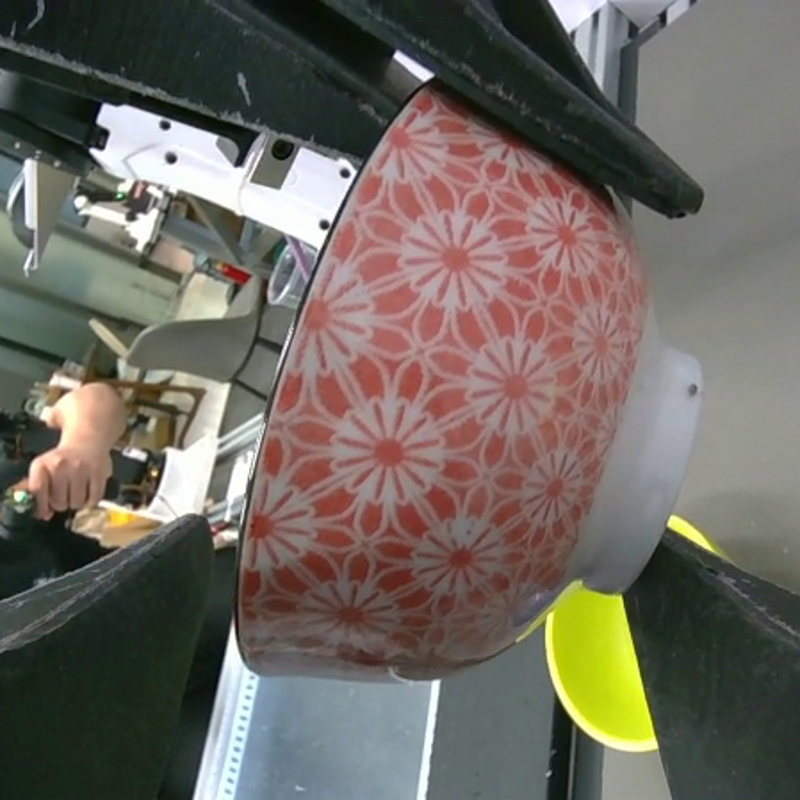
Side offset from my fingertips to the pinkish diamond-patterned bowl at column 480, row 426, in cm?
Right by 1.0 centimeters.

